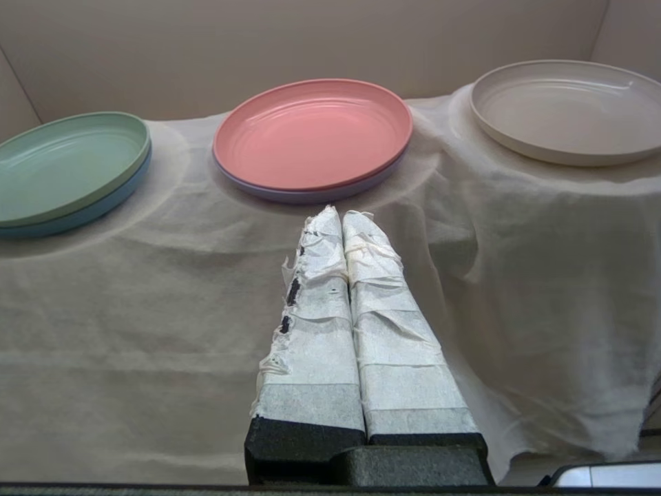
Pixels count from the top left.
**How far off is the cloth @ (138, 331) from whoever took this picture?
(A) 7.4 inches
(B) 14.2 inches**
B

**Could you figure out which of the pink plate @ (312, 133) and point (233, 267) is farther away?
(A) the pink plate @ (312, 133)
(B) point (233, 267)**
A

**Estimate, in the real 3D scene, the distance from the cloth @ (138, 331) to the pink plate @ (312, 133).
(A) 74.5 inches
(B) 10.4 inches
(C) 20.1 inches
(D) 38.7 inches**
B

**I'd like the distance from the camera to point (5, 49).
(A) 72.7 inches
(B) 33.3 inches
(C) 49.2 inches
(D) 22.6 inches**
D

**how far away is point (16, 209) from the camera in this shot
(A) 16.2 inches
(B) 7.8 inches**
A

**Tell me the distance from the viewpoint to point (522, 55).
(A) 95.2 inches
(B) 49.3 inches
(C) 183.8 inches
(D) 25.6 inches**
D

